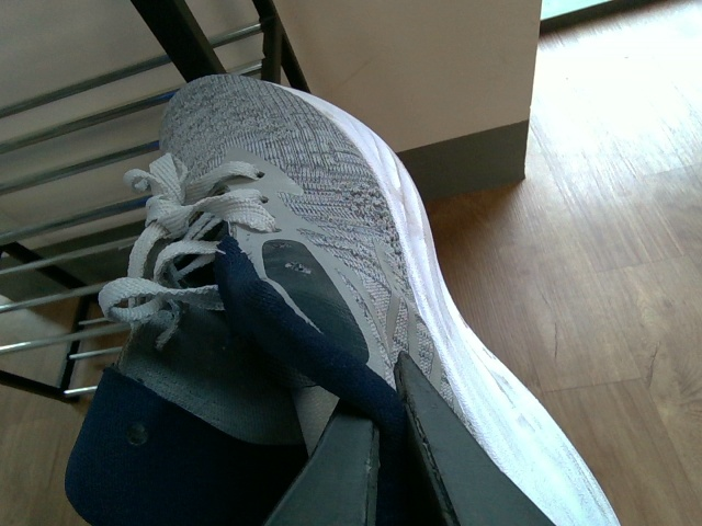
> Give the range difference of the point at [211, 377] relative to the point at [409, 399]. Give it in centimetres.
3.6 centimetres.
> In this picture, how far from the camera is the point at [602, 274] in centimetres?
61.4 centimetres.
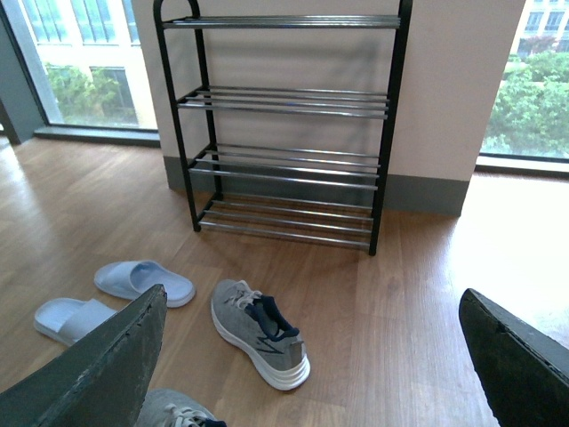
> Give the range difference of the point at [141, 216] relative to the point at [470, 331]. Give it in centimetres.
100.5 centimetres.
> In this picture, how far from the camera is the point at [46, 27] in centimetres?
154.0 centimetres.
